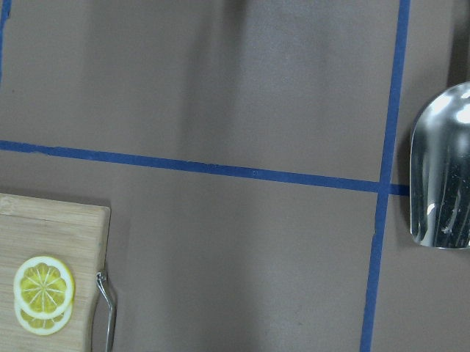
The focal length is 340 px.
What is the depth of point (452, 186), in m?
0.29
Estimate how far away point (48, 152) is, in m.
0.34
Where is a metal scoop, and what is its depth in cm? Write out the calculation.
Location: (440, 169)
Endpoints: (439, 94), (439, 247)
Span in the image = 247 - 94 = 153 px
True span ≈ 13.2 cm
Depth = focal length * true span / span in the image = 340 * 13.2 / 153 = 29.3 cm
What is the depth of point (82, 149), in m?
0.34
